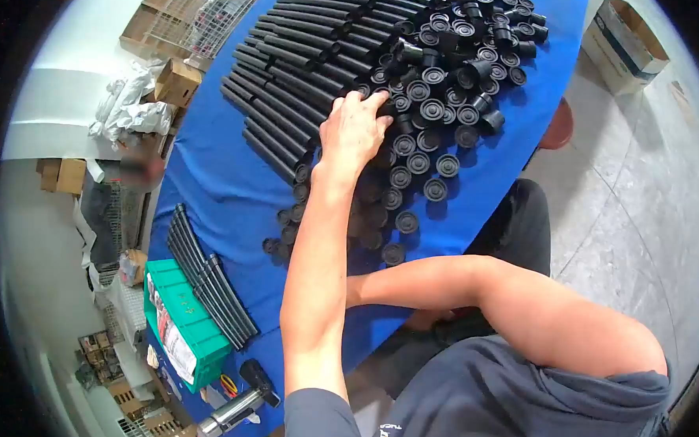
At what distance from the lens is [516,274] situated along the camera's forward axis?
232 mm

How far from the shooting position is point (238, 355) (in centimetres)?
56.9

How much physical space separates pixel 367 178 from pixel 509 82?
302 millimetres

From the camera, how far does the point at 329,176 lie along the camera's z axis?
0.930ft

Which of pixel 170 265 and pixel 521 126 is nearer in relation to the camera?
pixel 521 126

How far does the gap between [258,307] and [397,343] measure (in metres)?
0.340

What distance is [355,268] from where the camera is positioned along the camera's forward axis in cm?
40.3

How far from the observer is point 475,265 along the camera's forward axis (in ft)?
0.942

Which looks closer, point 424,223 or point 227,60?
point 424,223

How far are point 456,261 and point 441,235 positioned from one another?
69mm

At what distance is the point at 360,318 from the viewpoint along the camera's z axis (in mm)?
390

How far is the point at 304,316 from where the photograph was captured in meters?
0.252

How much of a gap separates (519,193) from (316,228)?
1.281ft

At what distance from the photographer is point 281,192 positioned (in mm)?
470

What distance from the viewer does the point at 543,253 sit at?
368 millimetres

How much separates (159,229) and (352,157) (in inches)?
36.58

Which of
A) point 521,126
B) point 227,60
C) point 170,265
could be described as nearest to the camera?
point 521,126

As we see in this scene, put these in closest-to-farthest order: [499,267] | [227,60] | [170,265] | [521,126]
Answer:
[499,267] < [521,126] < [227,60] < [170,265]

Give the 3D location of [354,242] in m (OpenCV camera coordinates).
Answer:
(0.009, 0.040, 0.402)

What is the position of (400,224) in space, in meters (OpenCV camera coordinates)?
(0.079, 0.010, 0.365)

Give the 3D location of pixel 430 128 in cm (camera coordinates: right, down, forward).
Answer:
(12.5, -14.3, 34.4)

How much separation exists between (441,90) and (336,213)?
10.25 inches
